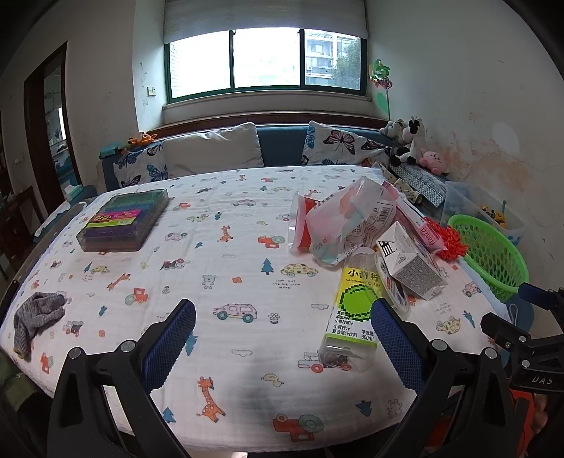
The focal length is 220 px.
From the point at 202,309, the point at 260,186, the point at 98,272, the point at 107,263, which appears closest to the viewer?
the point at 202,309

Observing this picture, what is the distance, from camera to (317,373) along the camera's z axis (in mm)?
188

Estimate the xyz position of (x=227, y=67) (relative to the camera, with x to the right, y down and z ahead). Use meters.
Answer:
(-0.520, -1.686, 1.578)

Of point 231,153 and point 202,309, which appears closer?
point 202,309

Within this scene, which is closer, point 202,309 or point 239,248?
point 202,309

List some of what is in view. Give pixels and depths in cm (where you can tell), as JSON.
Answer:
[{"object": "grey glove", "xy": [33, 319]}, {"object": "lime juice bottle", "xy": [354, 311], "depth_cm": 19.9}]

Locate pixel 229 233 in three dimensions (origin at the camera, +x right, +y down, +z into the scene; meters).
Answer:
(-0.094, -0.012, 0.390)

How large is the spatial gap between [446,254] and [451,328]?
14.0 centimetres

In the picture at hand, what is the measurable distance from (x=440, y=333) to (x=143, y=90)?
2086 mm

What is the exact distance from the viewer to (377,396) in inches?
6.25

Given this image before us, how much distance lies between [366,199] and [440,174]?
49.50 inches

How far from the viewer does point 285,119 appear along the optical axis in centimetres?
150.5

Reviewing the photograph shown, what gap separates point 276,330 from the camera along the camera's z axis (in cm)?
23.3

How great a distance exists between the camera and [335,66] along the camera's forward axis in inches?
64.77

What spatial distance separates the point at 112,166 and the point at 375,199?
1.673 metres

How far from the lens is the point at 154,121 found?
57.33 inches

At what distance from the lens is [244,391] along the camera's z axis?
173 millimetres

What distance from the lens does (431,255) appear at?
0.864ft
